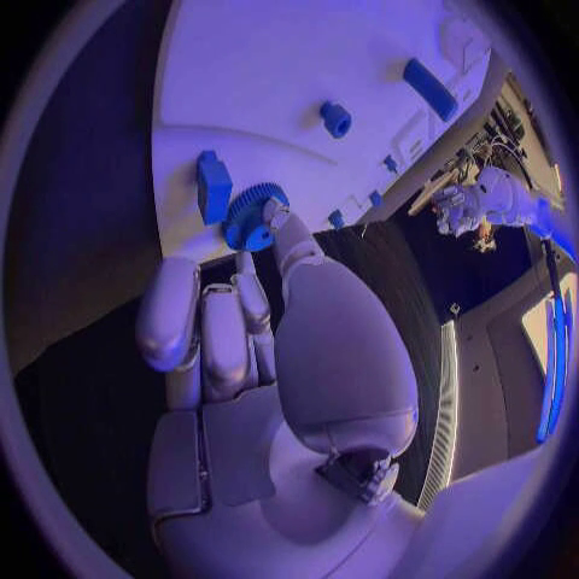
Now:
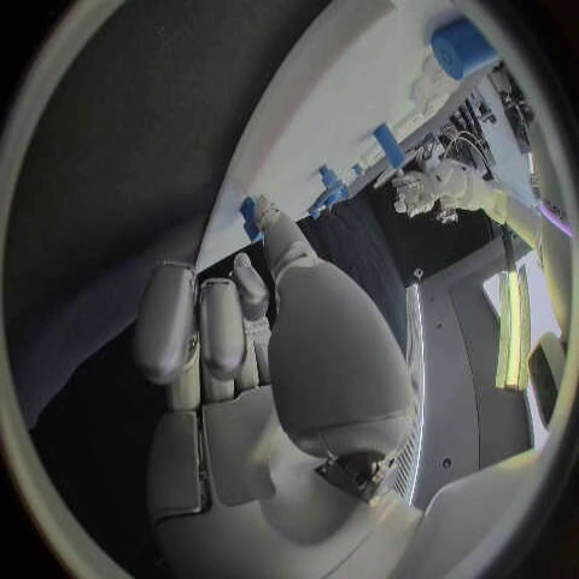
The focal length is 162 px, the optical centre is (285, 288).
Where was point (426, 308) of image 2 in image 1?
[462, 347]
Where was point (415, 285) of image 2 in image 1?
[451, 322]
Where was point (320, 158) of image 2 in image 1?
[315, 82]
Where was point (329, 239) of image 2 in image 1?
[362, 269]
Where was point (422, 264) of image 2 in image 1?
[459, 299]
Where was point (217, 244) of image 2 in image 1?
[185, 237]
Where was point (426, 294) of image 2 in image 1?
[463, 332]
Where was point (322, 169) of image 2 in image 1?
[327, 110]
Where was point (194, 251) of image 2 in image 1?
[153, 243]
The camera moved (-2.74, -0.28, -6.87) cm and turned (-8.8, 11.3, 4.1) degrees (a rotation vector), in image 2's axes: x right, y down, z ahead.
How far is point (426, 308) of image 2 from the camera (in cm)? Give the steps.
Match in image 1: (462, 347)
Lens distortion: too large to triangulate
Depth: about 194.8 cm
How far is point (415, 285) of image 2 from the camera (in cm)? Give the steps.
Match in image 1: (451, 322)
Lens distortion: too large to triangulate
Depth: about 240.2 cm
